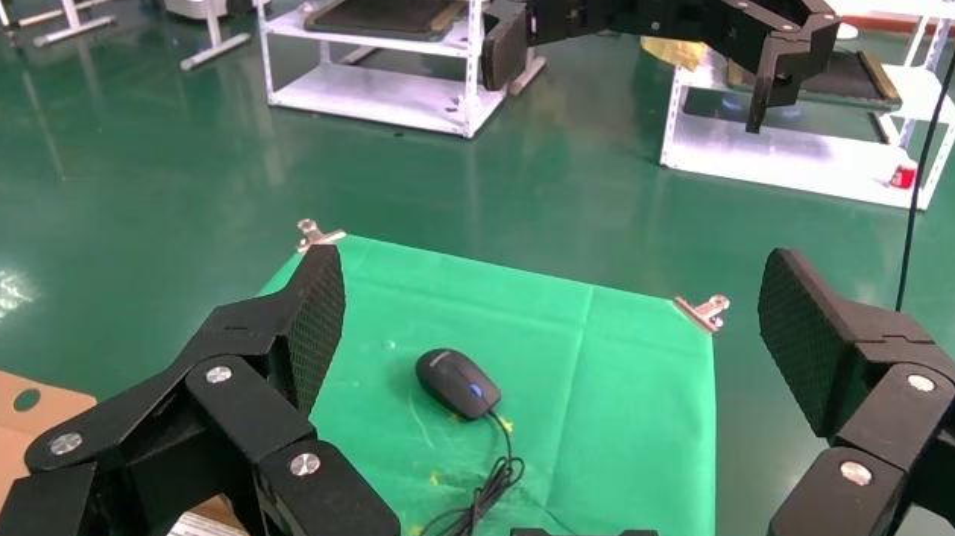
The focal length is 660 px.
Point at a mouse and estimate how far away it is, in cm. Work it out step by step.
Position in the image: (459, 384)
Edges: (439, 400), (474, 365)
Span in the image = √((474 - 439)² + (400 - 365)²) = 49 px
Actual span ≈ 5.2 cm
Depth = focal length × actual span / span in the image = 660 × 5.2 / 49 = 70.0 cm
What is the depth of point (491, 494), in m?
0.614
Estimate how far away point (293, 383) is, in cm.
12.3
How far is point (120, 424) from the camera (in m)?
0.096
